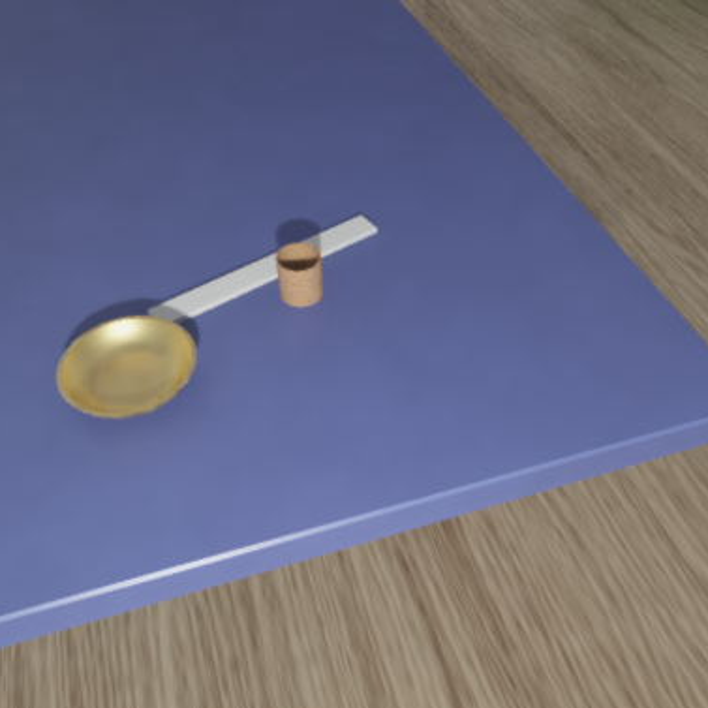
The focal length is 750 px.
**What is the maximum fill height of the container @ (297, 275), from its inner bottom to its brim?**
1.0 inches.

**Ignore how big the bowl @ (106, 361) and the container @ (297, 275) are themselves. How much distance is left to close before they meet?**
3.0 inches.

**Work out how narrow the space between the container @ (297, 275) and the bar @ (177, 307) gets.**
0.3 inches.

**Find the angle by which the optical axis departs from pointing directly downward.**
44°.

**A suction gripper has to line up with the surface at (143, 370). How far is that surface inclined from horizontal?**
0°.

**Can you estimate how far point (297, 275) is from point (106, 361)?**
5.5 inches.

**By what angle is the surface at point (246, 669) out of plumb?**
90°.

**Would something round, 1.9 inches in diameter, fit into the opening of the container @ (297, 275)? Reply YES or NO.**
NO.

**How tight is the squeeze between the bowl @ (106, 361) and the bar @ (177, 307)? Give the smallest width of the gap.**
0.5 inches.

